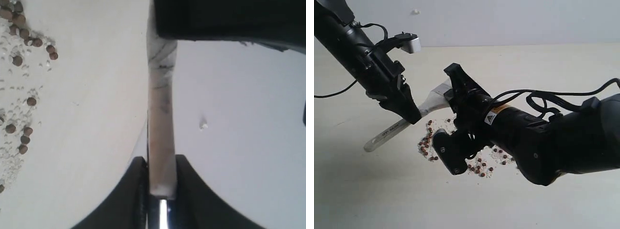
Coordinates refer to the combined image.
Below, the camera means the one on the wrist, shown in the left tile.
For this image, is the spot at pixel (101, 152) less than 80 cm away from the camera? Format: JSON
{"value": true}
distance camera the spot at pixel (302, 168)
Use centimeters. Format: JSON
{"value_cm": 48.5}
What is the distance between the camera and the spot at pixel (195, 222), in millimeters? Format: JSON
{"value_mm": 70}
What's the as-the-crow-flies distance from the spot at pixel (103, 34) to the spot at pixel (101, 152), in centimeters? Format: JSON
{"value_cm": 19.0}
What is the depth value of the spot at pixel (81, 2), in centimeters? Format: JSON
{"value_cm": 24.2}
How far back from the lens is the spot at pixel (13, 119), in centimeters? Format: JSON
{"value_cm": 21.2}
